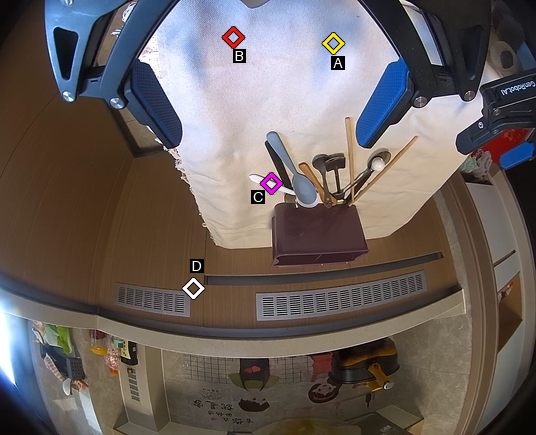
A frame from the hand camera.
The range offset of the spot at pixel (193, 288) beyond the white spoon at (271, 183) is 21 cm.
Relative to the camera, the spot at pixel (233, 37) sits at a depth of 13 cm.
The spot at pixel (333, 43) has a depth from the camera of 14 cm.
